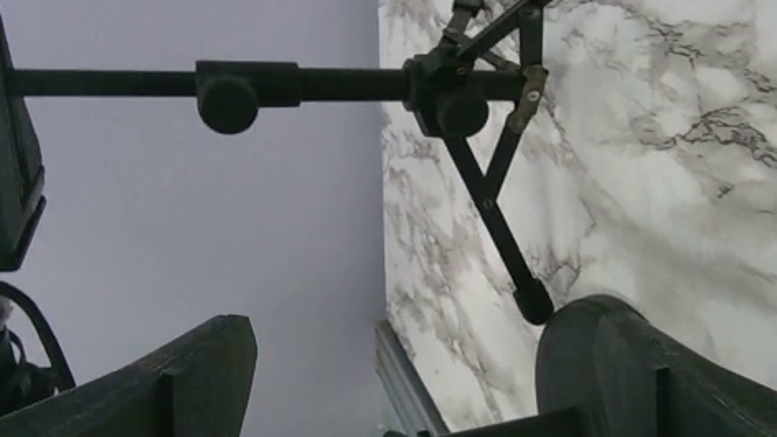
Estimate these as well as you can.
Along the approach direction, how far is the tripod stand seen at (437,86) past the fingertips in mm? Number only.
149
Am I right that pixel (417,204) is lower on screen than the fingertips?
no
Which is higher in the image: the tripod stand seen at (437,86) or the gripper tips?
the tripod stand seen at (437,86)
